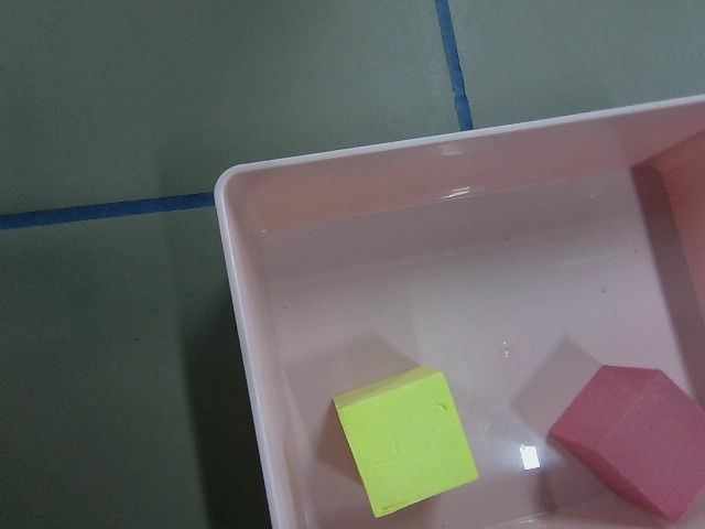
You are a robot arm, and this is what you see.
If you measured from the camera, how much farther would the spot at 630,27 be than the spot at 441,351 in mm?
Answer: 56 millimetres
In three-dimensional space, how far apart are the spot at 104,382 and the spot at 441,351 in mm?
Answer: 222 millimetres
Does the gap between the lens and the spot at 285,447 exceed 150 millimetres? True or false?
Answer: true
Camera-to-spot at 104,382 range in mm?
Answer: 330 millimetres
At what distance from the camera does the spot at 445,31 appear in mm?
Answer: 391 millimetres
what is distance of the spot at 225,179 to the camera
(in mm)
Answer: 255 millimetres
